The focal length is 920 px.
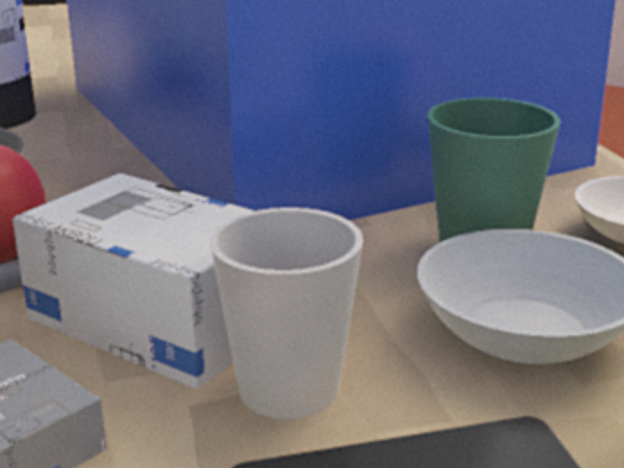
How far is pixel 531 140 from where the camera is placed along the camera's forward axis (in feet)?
1.65

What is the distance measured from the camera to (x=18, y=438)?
1.196 ft

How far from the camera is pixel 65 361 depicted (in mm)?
464

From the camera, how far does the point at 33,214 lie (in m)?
0.48

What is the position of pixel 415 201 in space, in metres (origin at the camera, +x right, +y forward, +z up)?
(0.072, 0.635, 0.022)

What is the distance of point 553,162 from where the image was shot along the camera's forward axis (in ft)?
2.24

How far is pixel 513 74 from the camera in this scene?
2.076ft

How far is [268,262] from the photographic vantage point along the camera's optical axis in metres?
0.44

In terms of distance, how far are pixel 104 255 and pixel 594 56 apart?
1.312 ft

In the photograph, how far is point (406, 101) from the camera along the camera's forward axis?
1.966 feet

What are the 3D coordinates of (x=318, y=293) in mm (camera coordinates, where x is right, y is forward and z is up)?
(3, 385, -25)
